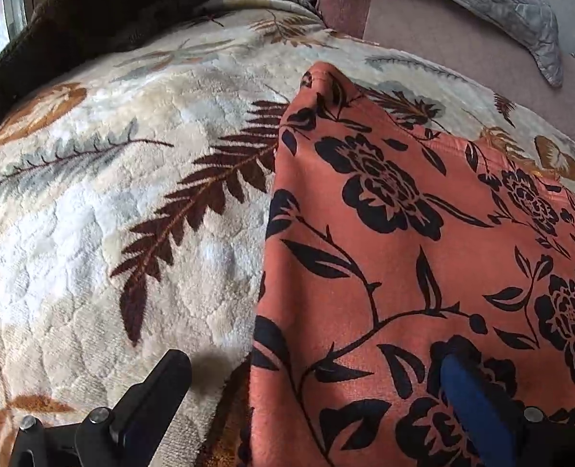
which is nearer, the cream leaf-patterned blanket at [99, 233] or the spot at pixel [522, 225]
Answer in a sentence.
The closer one is the cream leaf-patterned blanket at [99, 233].
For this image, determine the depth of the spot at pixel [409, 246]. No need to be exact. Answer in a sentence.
It's about 131 mm away.
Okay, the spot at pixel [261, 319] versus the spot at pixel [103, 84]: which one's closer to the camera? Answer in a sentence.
Pretty sure it's the spot at pixel [261, 319].
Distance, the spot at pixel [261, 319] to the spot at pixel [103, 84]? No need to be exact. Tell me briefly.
About 323 mm.
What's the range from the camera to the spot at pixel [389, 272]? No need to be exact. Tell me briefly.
Somewhere near 120 mm.
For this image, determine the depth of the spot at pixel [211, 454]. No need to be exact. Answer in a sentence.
I'd estimate 93 mm.
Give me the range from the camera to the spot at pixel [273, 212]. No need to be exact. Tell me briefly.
126 mm.
